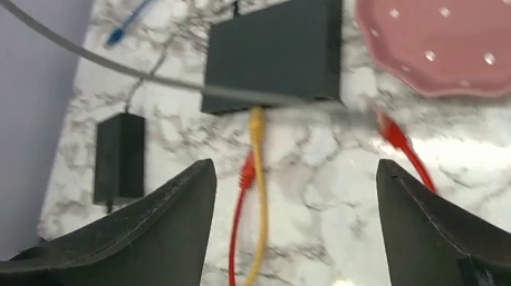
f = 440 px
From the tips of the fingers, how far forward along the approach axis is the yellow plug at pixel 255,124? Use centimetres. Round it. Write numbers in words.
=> Eighteen centimetres
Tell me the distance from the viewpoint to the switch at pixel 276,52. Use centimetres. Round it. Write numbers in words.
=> Forty-one centimetres
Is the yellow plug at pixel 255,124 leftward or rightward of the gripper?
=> Left
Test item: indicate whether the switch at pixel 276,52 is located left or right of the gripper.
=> Left
